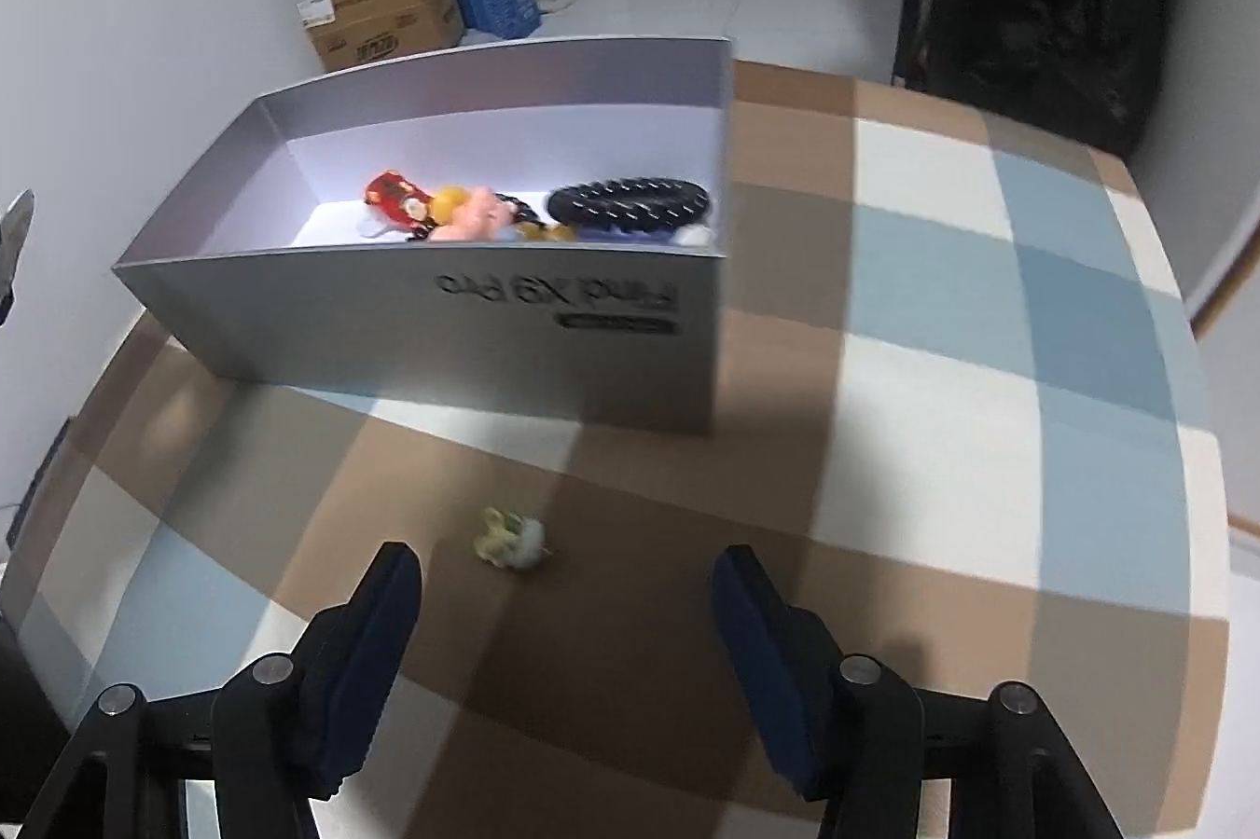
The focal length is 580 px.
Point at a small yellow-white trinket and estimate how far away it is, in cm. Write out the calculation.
Location: (510, 537)
Edges: (505, 569), (519, 514)
Size in the image = sqrt((519 - 505)**2 + (569 - 514)**2) = 57 px
Actual size ~ 1.4 cm
Distance from the camera = focal length * actual size / size in the image = 580 * 1.4 / 57 = 14.2 cm
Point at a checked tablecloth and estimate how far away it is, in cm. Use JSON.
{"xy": [975, 364], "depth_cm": 13.5}
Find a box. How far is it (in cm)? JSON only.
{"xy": [462, 318], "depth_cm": 12.1}
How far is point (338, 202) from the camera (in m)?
0.226
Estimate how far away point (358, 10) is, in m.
0.824
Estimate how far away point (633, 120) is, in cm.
16.8
